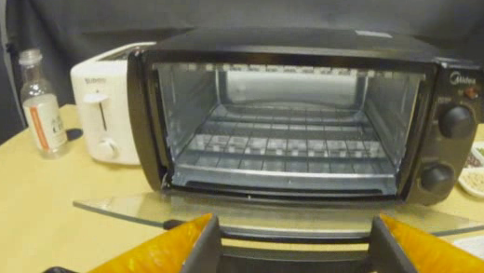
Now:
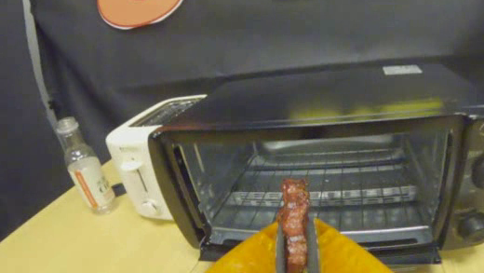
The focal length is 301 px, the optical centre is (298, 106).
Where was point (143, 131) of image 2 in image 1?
[114, 65]
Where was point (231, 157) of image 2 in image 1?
[197, 100]
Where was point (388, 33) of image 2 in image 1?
[357, 7]
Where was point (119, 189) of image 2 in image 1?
[73, 132]
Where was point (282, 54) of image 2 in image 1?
[252, 15]
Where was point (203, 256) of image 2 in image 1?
[163, 198]
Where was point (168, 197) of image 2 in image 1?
[137, 124]
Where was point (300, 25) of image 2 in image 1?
out of view
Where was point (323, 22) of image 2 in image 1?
out of view
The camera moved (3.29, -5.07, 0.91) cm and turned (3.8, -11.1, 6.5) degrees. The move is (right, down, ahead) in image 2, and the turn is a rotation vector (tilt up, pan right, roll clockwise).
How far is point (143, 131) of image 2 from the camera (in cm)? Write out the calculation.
Same point in image 1: (114, 65)
Lens distortion: too large to triangulate
Estimated depth ≈ 34.8 cm
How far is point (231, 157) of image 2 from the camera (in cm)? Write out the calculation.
Same point in image 1: (197, 100)
Lens distortion: too large to triangulate
Estimated depth ≈ 38.0 cm
